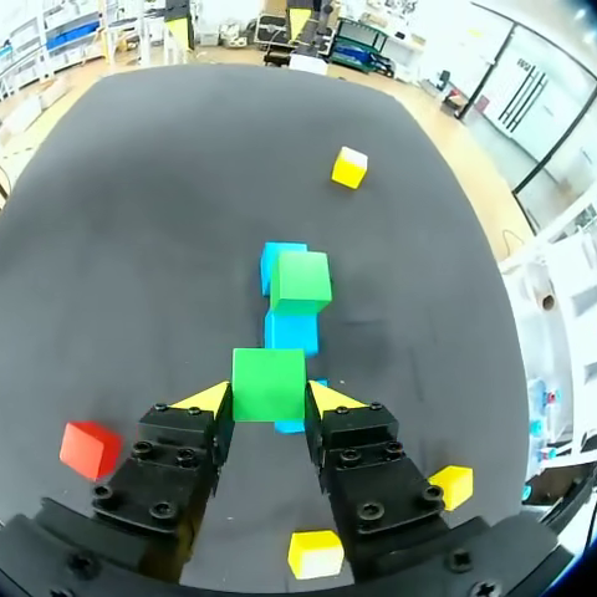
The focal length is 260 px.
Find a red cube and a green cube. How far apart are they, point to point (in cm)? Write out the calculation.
Red cube: at (91, 447), depth ≈ 10.7 cm
Green cube: at (268, 378), depth ≈ 9.8 cm
Difference across the image ≈ 12.4 cm
Depth difference = 10.7 − 9.8 = 0.9 cm
Distance = √(difference across the image² + depth difference²) = √(12.4² + 0.9²) = 12.4 cm
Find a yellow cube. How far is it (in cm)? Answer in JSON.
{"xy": [351, 162], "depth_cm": 24.3}
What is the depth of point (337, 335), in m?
0.198
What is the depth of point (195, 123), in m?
0.275
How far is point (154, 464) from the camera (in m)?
0.053
